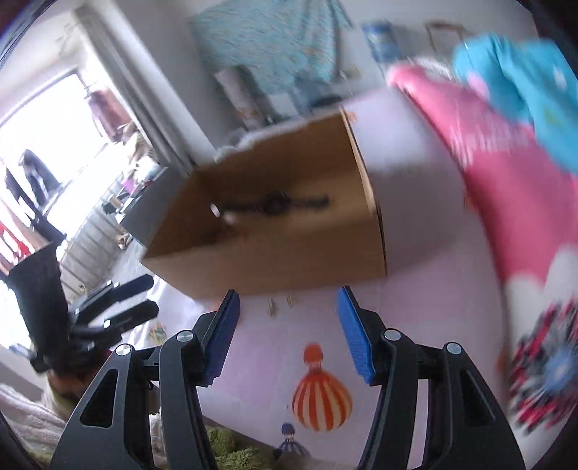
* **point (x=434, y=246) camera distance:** 21 cm
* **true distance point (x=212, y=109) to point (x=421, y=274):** 205 cm
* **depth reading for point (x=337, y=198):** 33 cm
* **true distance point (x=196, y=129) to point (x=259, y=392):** 186 cm
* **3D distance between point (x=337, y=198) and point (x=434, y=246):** 17 cm
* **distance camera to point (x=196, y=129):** 155 cm
